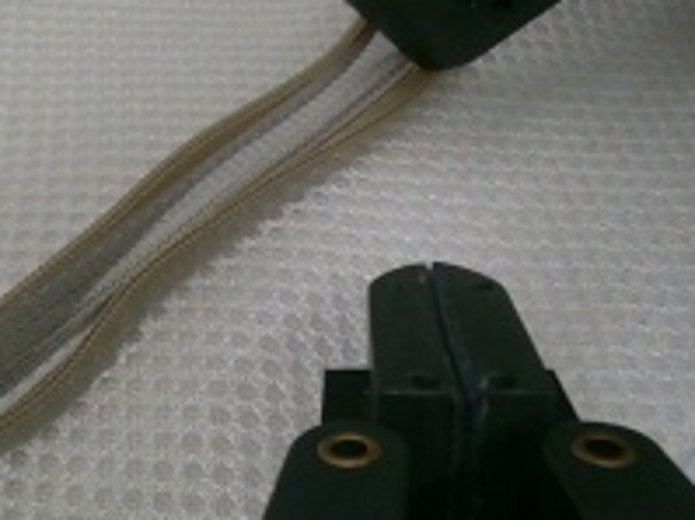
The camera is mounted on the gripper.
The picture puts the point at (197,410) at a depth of 0.11 m.
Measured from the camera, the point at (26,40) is 0.14 m away.
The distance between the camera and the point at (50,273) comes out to 0.12 m.
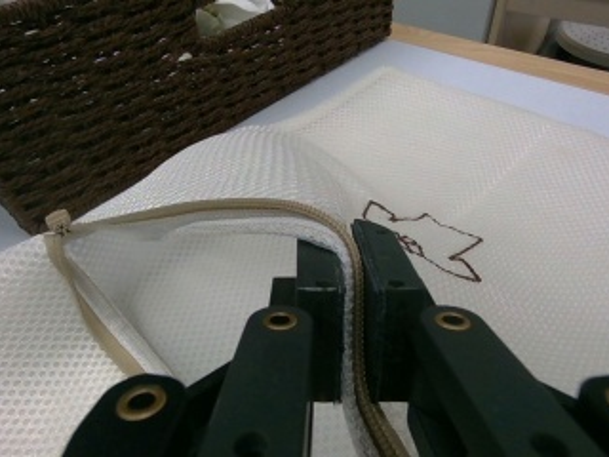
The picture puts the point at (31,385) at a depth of 0.14 m.
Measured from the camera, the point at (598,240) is 0.22 m away.
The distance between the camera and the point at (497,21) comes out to 1.26 m.
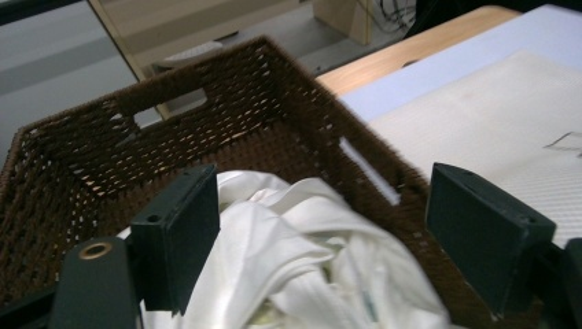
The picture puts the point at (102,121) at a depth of 0.30 m.
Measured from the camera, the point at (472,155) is 0.32 m away.
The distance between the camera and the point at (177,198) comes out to 0.08 m.
